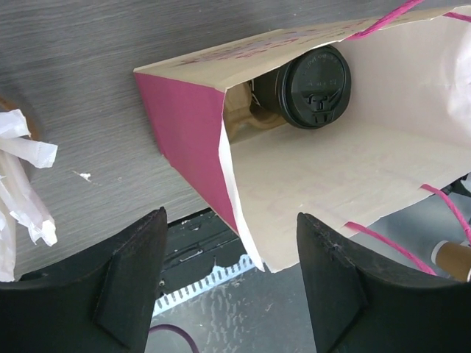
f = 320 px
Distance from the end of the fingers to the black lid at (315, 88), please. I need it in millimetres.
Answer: 235 mm.
